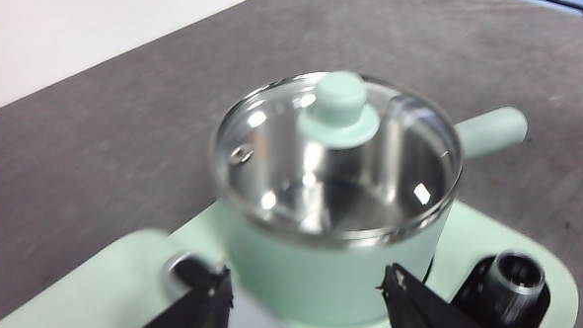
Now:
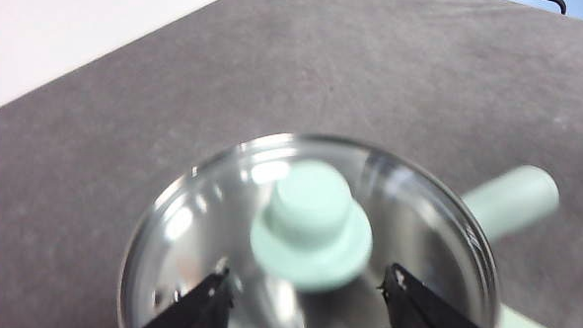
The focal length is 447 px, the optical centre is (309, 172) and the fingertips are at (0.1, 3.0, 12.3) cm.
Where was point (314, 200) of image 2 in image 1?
[341, 90]
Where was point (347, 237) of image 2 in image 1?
[362, 122]
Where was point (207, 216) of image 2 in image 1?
[273, 123]
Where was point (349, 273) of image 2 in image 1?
[362, 142]
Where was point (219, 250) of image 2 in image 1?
[278, 149]
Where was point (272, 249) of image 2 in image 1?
[313, 127]
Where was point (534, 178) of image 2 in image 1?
[509, 114]
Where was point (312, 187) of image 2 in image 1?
[341, 83]
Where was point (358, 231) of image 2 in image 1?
[370, 119]
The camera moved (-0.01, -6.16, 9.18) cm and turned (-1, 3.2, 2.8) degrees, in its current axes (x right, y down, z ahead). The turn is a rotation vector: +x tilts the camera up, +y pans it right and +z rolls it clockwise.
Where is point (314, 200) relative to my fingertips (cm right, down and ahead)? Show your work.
Match in image 1: (341, 90)
Lens distortion: small
Without the rotation = (341, 90) rotated by (1, -3.2, -2.8) degrees = (312, 81)
Parallax in y = 81 - 200 = -119 px
Pixels from centre = 81 - 172 = -91 px
Depth = (focal length * move down - pixels from centre * move ahead) / parallax = (447 * (-6.16) - (-91) * 9.18) / (-119) = (-2753.52 - (-835.38)) / (-119) = -1918.14 / (-119) = 16.1 cm
Right of the camera = (x - centre x) * depth / focal length = (314 - 309) * 16.1 / 447 = 0.2 cm
Down from the camera = (y - centre y) * depth / focal length = (200 - 172) * 16.1 / 447 = 1.0 cm
From the fingertips = (right, down, depth) - fingertips = (0.2, 1.0, 16.1) - (0.1, 3.0, 12.3) = (0.1, -2.0, 3.8) cm
Is that point where the fingertips would close? no
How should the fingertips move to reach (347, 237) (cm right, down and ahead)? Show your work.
Match in image 1: (362, 122)
Lens distortion: small
Without the rotation = (362, 122) rotated by (1, -3.2, -2.8) degrees = (334, 112)
Parallax in y = 112 - 237 = -125 px
Pixels from centre = 112 - 172 = -60 px
Depth = (focal length * move down - pixels from centre * move ahead) / parallax = (447 * (-6.16) - (-60) * 9.18) / (-125) = (-2753.52 - (-550.8)) / (-125) = -2202.72 / (-125) = 17.6 cm
Right of the camera = (x - centre x) * depth / focal length = (347 - 309) * 17.6 / 447 = 1.5 cm
Down from the camera = (y - centre y) * depth / focal length = (237 - 172) * 17.6 / 447 = 2.6 cm
From the fingertips = (right, down, depth) - fingertips = (1.5, 2.6, 17.6) - (0.1, 3.0, 12.3) = (1.4, -0.4, 5.3) cm
Is that point where the fingertips would close? no
